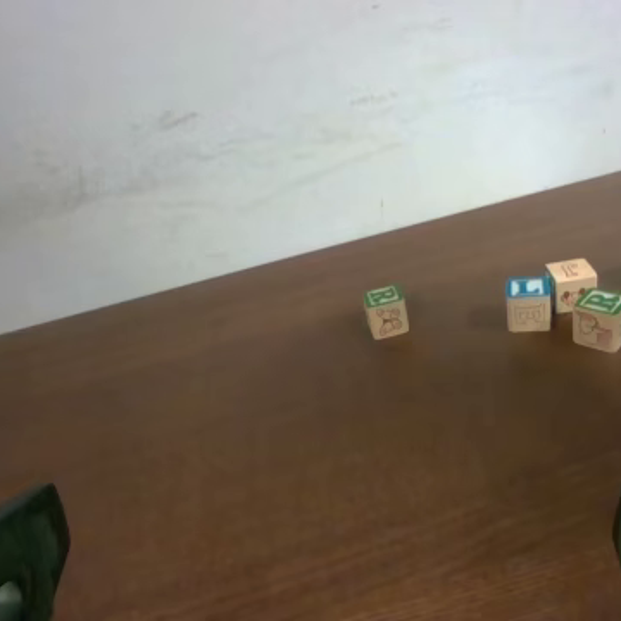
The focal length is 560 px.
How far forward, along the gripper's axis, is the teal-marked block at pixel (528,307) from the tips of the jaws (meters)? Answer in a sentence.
Looking down the gripper's axis, the fingertips are behind the teal-marked block at pixel (528,307) by 0.301 meters.
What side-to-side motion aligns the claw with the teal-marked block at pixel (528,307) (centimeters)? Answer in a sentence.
The left/right displacement of the teal-marked block at pixel (528,307) relative to the tool tip is 13.5 centimeters right.
